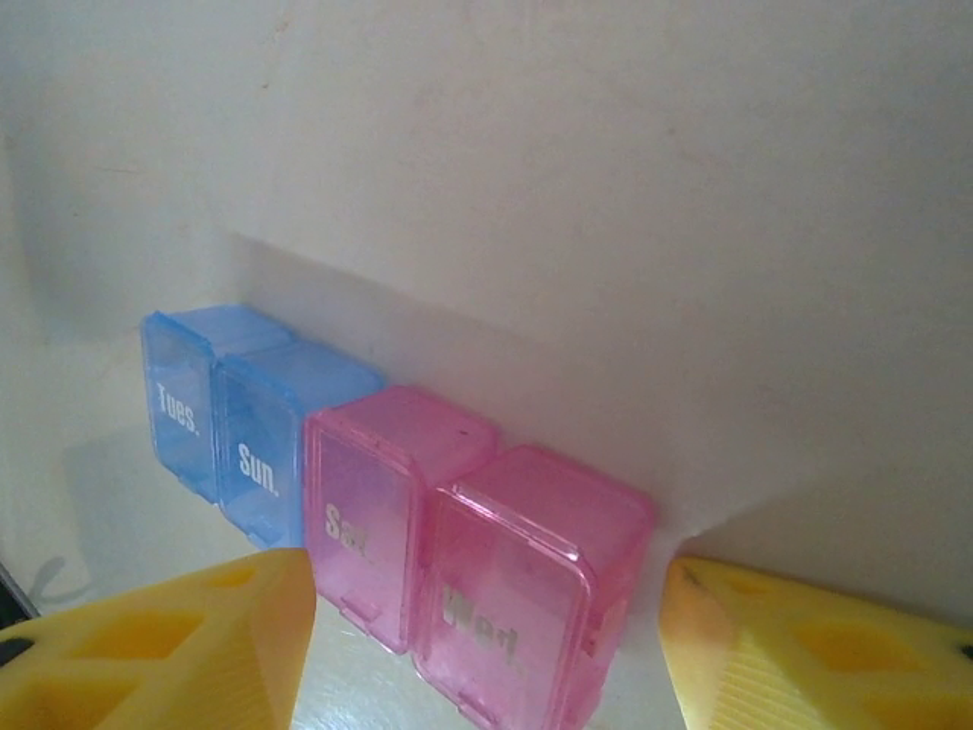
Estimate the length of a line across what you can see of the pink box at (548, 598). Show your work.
Physical span ≈ 3.0 cm
Opposite edges: (423, 561), (623, 621)
Span in the image = √((623 − 423)² + (621 − 561)²) = 209 px
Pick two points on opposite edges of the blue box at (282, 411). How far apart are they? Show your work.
Physical span ≈ 4.1 cm
Opposite edges: (228, 517), (317, 344)
Span in the image = √((317 − 228)² + (517 − 344)²) = 195 px
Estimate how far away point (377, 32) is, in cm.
10.0
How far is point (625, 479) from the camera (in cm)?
9.2
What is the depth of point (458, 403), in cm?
11.0
